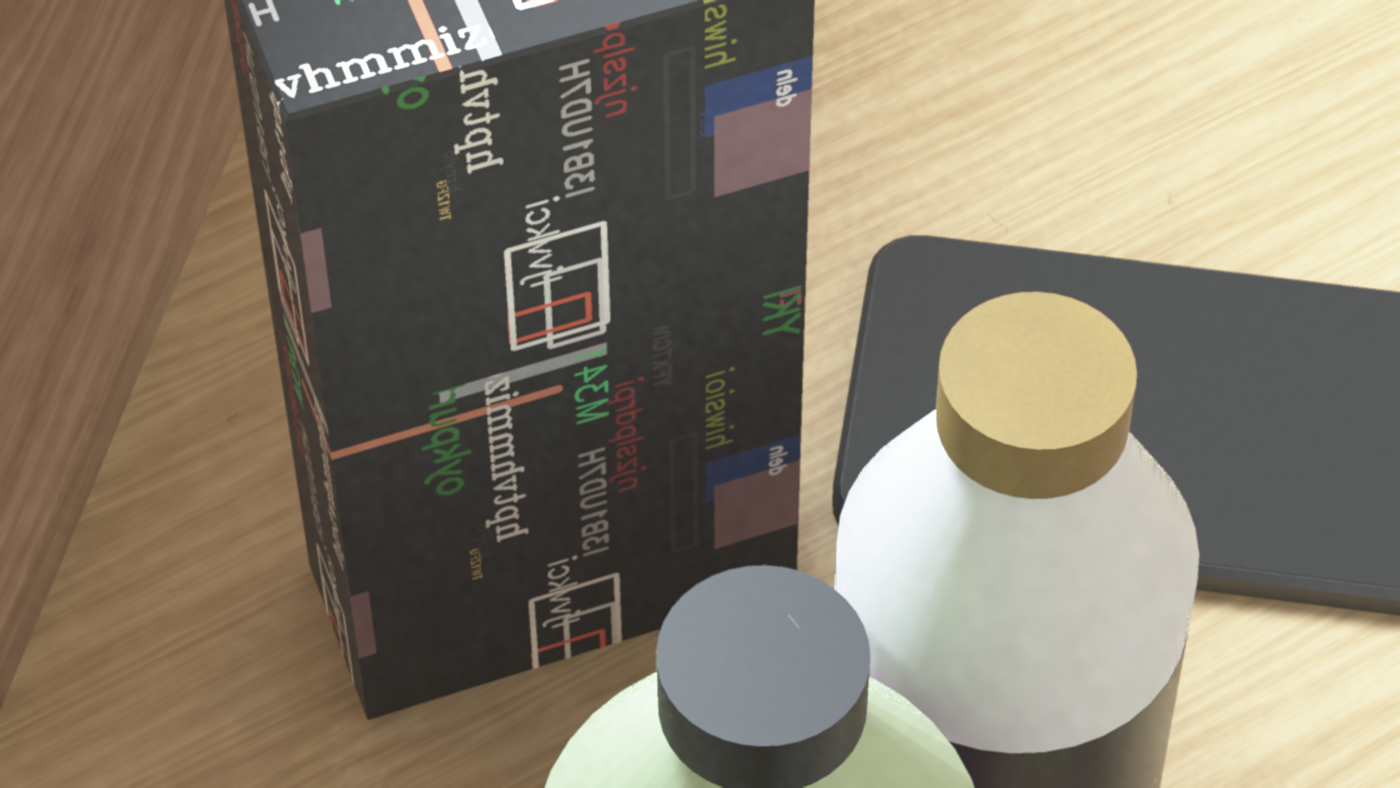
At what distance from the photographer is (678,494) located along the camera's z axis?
708 millimetres

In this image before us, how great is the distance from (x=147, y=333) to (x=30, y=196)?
0.126ft

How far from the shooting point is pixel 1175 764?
2.375 ft

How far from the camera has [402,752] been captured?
726mm

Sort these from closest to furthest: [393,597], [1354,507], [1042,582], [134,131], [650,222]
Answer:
1. [1042,582]
2. [650,222]
3. [393,597]
4. [1354,507]
5. [134,131]

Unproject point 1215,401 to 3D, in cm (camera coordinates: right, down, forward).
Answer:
(10.3, 0.2, 76.5)

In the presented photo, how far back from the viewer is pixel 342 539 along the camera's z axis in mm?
681

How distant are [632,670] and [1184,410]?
0.405 ft

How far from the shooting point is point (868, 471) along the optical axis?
0.625 m

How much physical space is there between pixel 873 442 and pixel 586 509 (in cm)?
8.1

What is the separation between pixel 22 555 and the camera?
28.89 inches

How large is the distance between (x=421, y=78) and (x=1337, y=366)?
249 mm

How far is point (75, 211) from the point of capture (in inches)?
30.90

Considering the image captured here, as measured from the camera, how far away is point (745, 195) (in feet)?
2.116

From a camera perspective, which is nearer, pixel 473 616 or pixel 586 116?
pixel 586 116

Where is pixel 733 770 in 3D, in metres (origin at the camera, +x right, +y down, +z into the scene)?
(0.005, 0.052, 0.533)

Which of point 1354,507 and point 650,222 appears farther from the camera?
point 1354,507
